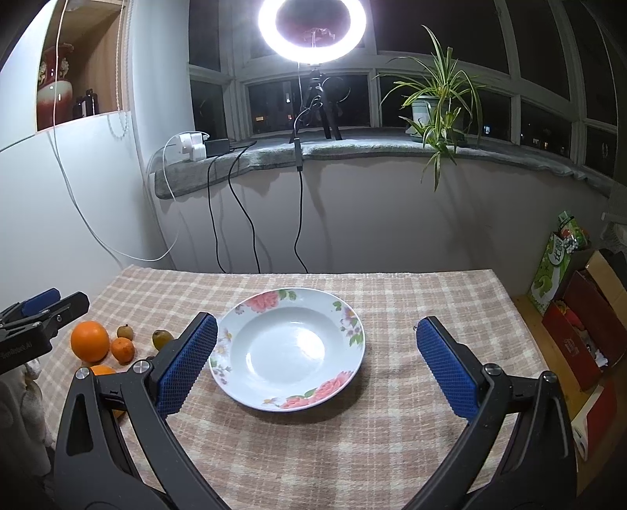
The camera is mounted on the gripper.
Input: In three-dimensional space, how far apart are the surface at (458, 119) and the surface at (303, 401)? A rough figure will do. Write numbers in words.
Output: Fifty-six centimetres.
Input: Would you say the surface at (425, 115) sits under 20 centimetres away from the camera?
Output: No.
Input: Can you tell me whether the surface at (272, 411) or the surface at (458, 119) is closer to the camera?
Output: The surface at (272, 411).
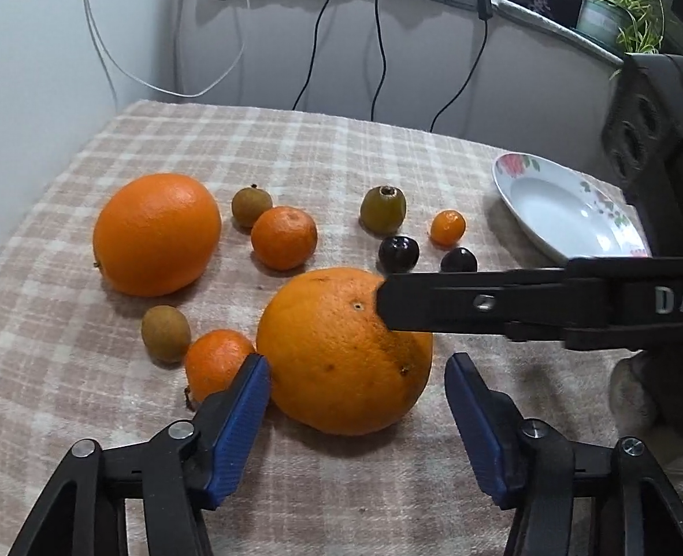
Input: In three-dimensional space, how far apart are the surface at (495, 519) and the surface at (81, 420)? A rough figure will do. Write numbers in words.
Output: Twenty centimetres.
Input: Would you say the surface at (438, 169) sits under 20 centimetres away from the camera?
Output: No.
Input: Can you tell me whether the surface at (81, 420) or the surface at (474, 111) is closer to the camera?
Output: The surface at (81, 420).
